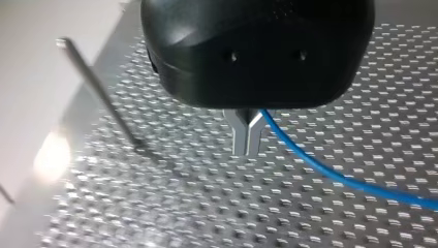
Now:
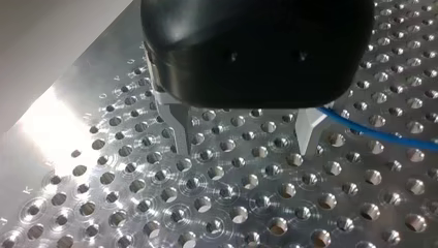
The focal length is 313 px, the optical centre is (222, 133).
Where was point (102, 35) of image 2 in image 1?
[66, 113]
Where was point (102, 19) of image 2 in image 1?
[64, 96]
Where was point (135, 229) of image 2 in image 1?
out of view
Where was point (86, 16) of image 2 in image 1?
[51, 93]
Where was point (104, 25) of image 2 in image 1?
[66, 102]
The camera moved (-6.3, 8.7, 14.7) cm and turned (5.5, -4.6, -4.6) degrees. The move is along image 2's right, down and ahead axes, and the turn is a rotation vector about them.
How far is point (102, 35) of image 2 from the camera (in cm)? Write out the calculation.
Same point in image 1: (66, 113)
Lens distortion: small
With the camera's turn undone = (66, 113) rotated by (-5.5, 4.6, 4.6) degrees = (97, 132)
Disparity in y = 132 - 35 = 97 px
Pixels from centre = 132 - 133 = -1 px
Depth = (focal length × move down - pixels from centre × move ahead) / disparity = (313 × 8.7 - (-1) × 14.7) / 97 = (2723.1 - (-14.7)) / 97 = 2737.8 / 97 = 28.2 cm
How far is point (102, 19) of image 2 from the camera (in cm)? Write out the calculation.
Same point in image 1: (64, 96)
Lens distortion: small
With the camera's turn undone = (64, 96) rotated by (-5.5, 4.6, 4.6) degrees = (98, 116)
Disparity in y = 116 - 19 = 97 px
Pixels from centre = 116 - 133 = -17 px
Depth = (focal length × move down - pixels from centre × move ahead) / disparity = (313 × 8.7 - (-17) × 14.7) / 97 = (2723.1 - (-249.9)) / 97 = 2973 / 97 = 30.6 cm
